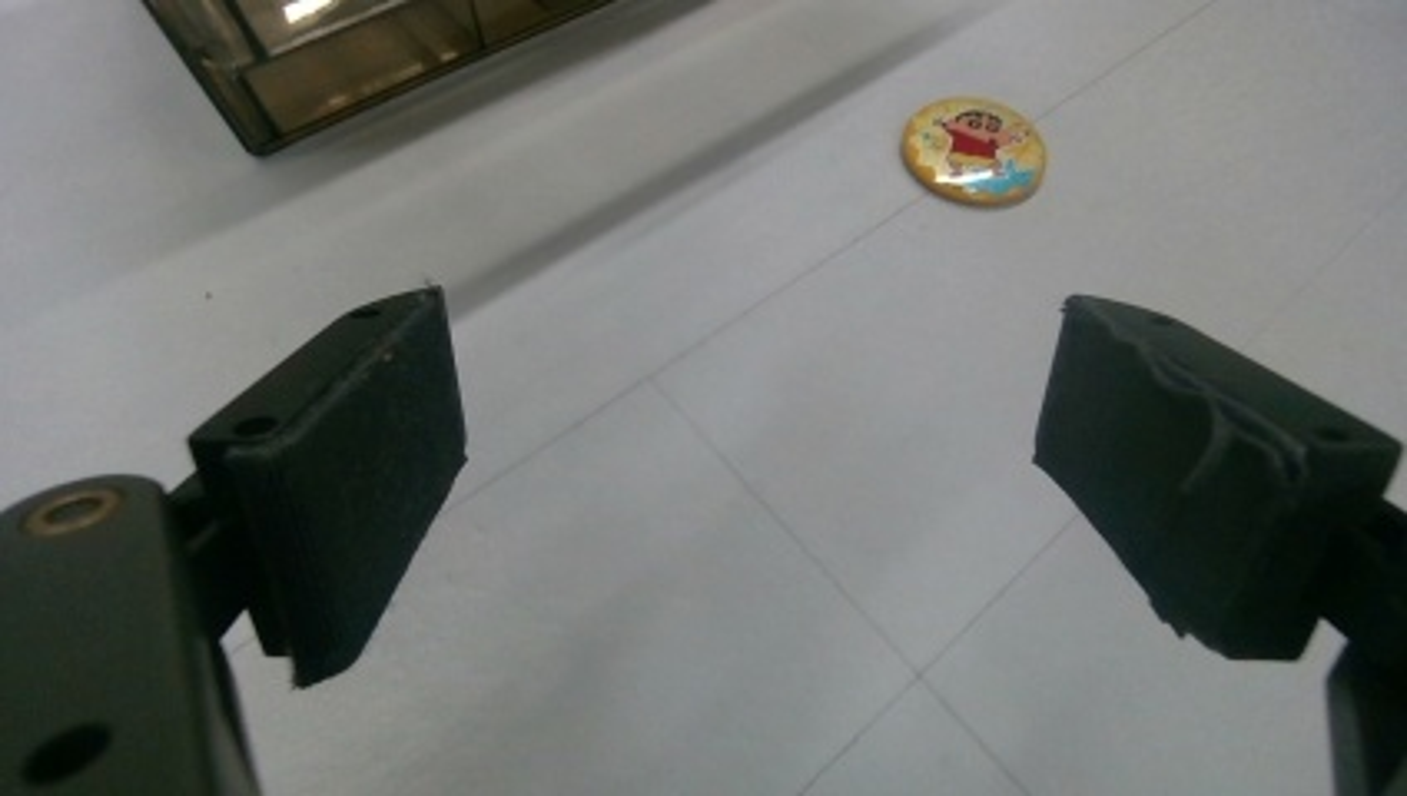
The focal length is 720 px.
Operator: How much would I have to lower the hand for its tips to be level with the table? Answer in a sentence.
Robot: The tips are 0.066 metres up.
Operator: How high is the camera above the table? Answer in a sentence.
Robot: The camera is at 0.157 metres.
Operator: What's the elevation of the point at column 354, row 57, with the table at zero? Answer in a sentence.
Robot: Its height is 0.018 metres.
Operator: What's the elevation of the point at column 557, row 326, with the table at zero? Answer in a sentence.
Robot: It's 0.000 metres up.
